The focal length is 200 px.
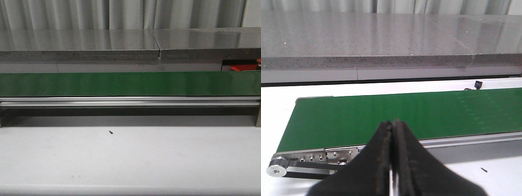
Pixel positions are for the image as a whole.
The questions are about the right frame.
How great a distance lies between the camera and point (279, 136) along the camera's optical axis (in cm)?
43.9

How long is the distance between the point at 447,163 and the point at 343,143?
0.696 feet

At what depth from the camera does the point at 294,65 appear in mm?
580

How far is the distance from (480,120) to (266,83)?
59.7 cm

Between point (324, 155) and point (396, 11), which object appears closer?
point (324, 155)

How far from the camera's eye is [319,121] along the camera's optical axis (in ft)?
1.263

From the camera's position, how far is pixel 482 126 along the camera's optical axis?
1.282 feet

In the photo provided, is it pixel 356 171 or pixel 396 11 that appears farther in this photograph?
pixel 396 11

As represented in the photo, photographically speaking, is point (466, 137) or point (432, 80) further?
point (432, 80)

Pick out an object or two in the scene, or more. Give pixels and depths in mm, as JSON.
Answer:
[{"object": "green conveyor", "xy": [395, 112], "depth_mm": 419}]

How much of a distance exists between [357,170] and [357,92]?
0.540 meters

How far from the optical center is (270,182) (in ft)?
1.140

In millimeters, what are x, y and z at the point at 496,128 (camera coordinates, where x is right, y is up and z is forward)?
(201, -76, 389)

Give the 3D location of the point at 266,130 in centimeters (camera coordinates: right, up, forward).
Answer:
(-28.0, -9.4, 45.0)

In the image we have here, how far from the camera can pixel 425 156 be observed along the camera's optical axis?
0.259ft

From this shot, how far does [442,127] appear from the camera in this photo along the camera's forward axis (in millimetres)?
384

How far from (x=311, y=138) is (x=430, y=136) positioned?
20.8 cm

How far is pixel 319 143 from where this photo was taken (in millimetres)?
337
